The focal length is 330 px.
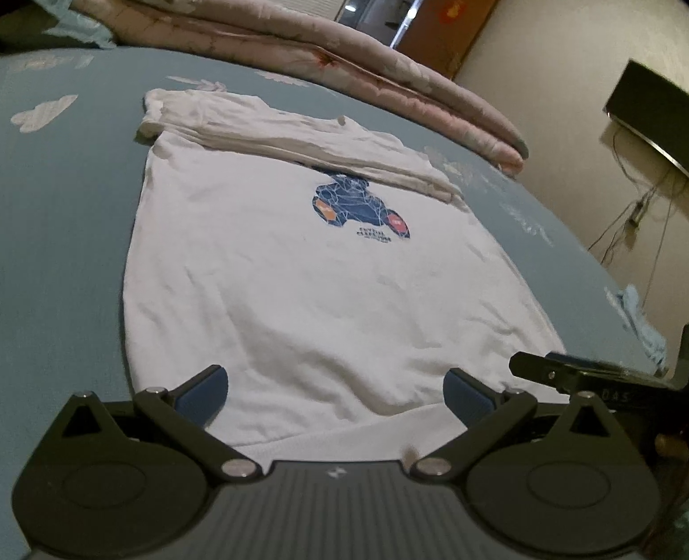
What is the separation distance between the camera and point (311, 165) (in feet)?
1.14

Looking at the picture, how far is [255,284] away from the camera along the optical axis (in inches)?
7.45

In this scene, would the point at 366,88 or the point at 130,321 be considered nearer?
the point at 130,321

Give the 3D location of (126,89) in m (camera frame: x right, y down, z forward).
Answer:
(-0.304, -0.275, 0.338)

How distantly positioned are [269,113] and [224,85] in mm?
167

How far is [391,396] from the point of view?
17.1 centimetres

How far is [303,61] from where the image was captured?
76.4 centimetres

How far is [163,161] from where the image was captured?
0.764ft

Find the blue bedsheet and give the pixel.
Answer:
(51, 240)

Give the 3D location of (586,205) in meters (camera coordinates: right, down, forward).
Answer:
(1.288, -0.409, 1.390)

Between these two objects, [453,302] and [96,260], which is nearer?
[96,260]

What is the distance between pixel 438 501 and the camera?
46 millimetres

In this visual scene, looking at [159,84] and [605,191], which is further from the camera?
[605,191]

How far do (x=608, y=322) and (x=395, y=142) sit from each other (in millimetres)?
542

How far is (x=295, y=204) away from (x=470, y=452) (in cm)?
24.4

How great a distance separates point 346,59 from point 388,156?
595 millimetres

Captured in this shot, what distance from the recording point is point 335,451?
13.7 cm

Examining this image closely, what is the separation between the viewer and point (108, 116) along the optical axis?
0.27 metres
